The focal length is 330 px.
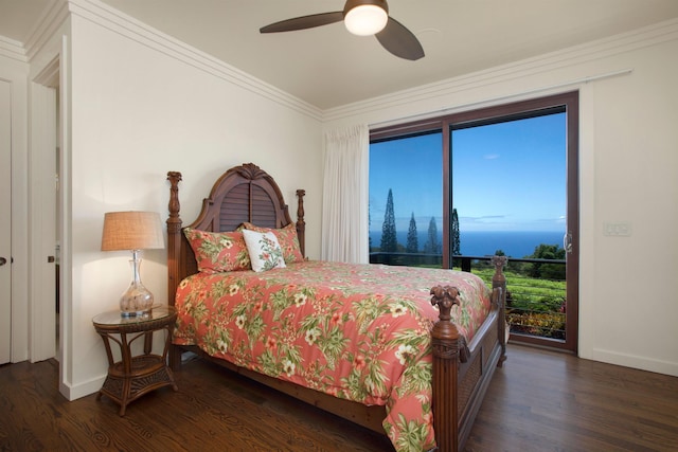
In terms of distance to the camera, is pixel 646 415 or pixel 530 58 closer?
pixel 646 415

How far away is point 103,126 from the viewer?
2.37 metres

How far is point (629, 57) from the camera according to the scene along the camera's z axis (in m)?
2.73

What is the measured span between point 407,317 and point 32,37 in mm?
3494

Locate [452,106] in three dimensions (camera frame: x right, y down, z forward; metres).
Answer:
(1.23, -1.30, 3.53)

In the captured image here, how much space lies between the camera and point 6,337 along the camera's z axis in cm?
267

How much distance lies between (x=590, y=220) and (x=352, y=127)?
107 inches

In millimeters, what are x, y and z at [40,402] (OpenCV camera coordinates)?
(-1920, 1139, 2098)

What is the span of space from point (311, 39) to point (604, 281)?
3.26 m

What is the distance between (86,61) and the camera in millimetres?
2273

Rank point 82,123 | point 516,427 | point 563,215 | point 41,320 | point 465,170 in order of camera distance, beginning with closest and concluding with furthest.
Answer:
point 516,427, point 82,123, point 41,320, point 563,215, point 465,170

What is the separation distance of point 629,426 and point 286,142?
12.6ft

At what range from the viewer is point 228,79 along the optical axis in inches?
129

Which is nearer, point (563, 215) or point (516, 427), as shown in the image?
point (516, 427)

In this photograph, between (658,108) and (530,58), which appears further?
(530,58)

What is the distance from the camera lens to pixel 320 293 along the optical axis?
190cm

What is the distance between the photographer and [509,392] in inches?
89.0

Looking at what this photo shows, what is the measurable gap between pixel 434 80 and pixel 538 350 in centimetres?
293

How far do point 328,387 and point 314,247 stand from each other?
281cm

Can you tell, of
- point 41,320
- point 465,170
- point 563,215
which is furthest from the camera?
point 465,170

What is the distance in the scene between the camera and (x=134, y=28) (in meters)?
2.53

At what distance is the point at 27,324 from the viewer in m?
2.74

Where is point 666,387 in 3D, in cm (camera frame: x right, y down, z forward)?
(234, 115, 232)
